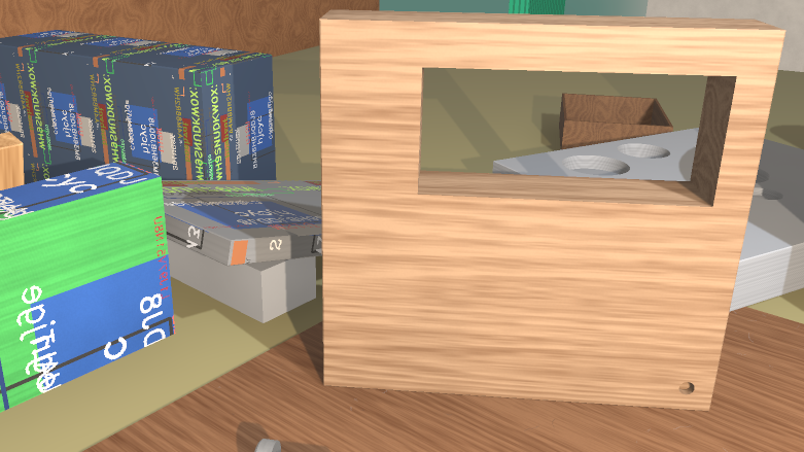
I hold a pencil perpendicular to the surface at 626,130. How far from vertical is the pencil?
89 deg
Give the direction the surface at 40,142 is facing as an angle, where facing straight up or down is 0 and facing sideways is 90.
90 deg
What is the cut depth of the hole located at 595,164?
1.0 cm
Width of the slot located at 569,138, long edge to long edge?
4.7 cm
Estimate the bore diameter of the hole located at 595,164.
4.4 cm
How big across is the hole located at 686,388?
0.6 cm
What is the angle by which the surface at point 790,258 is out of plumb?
0 deg
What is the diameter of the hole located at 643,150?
3.6 cm
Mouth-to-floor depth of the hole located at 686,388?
0.4 cm
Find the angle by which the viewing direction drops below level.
22 deg
